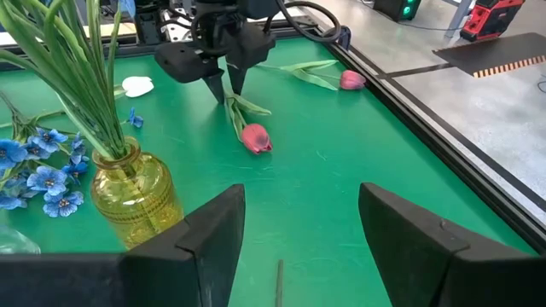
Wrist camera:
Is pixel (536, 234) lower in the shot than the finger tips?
yes
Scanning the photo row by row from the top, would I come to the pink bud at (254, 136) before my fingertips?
yes
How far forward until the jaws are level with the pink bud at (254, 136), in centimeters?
approx. 26.3 cm
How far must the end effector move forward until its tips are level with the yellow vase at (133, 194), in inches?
approx. 3.8 in
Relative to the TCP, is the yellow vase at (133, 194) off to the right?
no
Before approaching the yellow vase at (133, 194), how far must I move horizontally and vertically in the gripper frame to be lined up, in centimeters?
left by 12.0 cm; down by 5.3 cm
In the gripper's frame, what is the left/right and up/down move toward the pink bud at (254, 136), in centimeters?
left by 3.4 cm; down by 5.5 cm
